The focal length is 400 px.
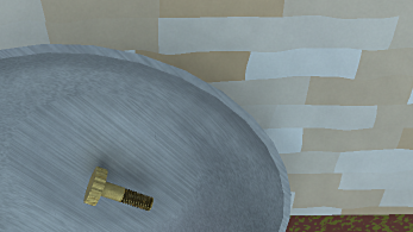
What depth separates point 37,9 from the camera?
155mm

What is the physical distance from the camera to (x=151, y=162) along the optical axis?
0.199 metres

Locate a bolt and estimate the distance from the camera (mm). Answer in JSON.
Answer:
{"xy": [113, 192], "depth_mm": 192}

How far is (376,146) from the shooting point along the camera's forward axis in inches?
8.14

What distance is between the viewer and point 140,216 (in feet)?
0.730

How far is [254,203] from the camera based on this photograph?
0.632 ft

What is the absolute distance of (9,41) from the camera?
16.1 centimetres

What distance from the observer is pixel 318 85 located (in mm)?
184

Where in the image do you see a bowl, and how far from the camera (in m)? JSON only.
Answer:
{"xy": [36, 157], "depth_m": 0.192}

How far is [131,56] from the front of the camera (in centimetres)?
12.8
